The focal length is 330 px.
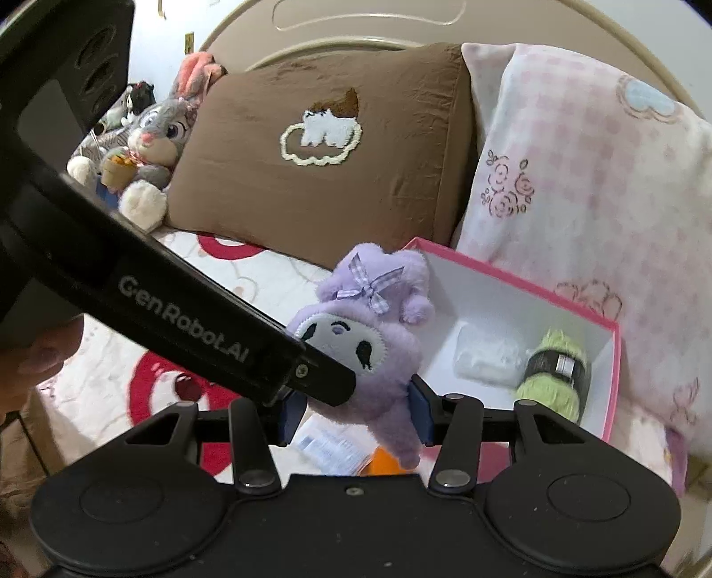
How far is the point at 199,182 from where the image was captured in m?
0.575

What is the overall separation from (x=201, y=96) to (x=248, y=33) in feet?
0.708

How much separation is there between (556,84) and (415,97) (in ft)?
0.562

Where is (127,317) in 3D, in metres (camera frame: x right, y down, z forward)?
(-0.050, 0.002, 0.060)

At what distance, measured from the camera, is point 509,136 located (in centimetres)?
29.7

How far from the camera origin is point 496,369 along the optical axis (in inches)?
14.12

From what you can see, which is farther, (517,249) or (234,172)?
(234,172)

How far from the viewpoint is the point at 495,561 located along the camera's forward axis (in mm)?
35

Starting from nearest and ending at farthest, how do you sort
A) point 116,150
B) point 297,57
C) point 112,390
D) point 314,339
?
point 314,339, point 112,390, point 297,57, point 116,150

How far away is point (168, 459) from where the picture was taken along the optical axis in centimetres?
5.7

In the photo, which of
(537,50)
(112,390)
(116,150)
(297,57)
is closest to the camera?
(537,50)

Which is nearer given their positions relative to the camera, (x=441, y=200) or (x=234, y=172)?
(x=441, y=200)

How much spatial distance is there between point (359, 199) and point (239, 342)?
375mm

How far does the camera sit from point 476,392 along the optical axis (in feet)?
1.201

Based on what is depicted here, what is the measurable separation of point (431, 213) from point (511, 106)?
169mm

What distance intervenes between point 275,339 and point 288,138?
0.466 m

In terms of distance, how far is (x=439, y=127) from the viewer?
1.120ft

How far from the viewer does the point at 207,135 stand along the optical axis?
567mm

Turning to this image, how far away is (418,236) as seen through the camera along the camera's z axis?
1.357 feet

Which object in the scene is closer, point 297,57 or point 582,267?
point 582,267

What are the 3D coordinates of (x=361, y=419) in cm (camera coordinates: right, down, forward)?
(0.3, 4.6, 13.3)

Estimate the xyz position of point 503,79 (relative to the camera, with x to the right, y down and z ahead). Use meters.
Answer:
(0.168, -0.257, 0.280)

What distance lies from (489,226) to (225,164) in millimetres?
466
